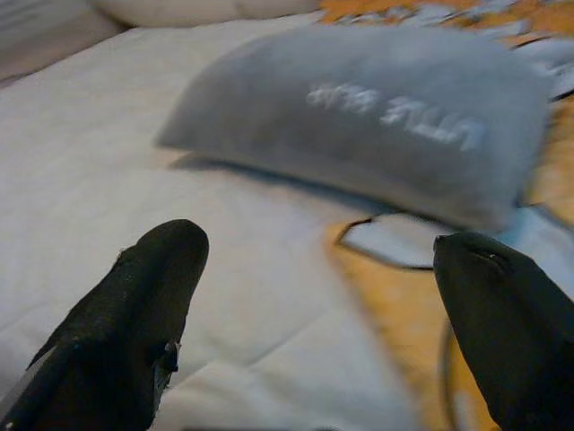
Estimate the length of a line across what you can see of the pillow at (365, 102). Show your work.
Real size ≈ 35.4 cm
Endpoints: (215, 62), (538, 150)
Apparent size = sqrt((538 - 215)^2 + (150 - 62)^2) = 335 px
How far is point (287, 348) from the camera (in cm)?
30.9
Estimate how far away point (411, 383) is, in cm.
26.3
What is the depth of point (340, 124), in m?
0.339
